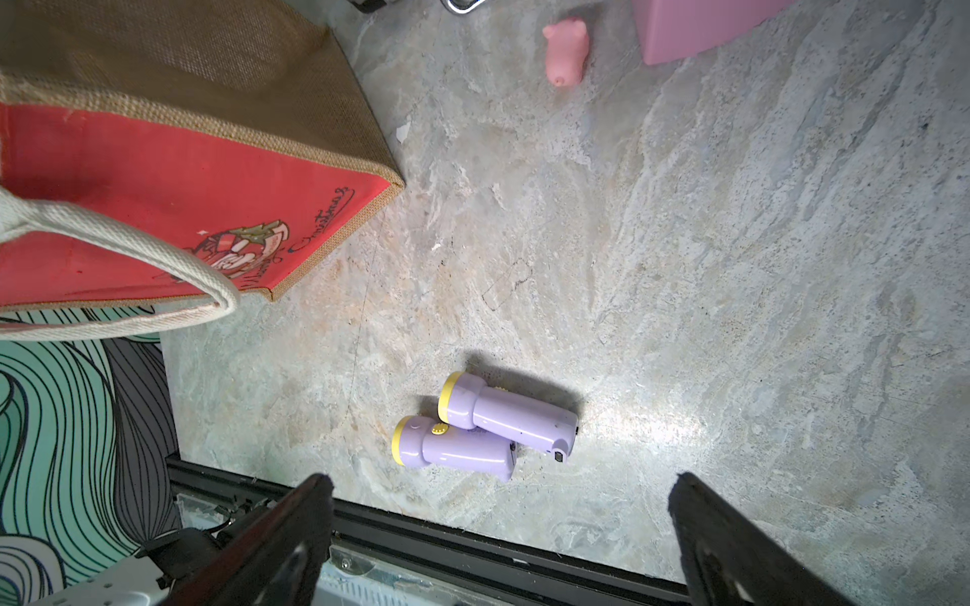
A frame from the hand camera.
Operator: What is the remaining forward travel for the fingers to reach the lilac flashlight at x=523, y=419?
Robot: 153 millimetres or so.
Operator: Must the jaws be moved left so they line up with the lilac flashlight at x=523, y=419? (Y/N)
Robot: N
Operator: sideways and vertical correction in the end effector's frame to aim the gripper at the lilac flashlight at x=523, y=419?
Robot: Move 24 millimetres right and 126 millimetres down.
